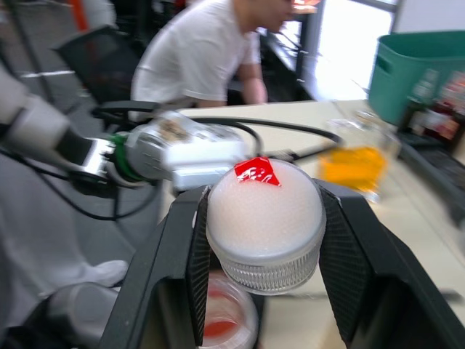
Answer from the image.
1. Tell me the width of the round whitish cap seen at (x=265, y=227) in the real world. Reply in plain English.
The span of the round whitish cap seen at (x=265, y=227) from edge to edge is 0.034 m.
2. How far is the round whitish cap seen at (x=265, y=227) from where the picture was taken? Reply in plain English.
The distance between the lens and the round whitish cap seen at (x=265, y=227) is 0.078 m.
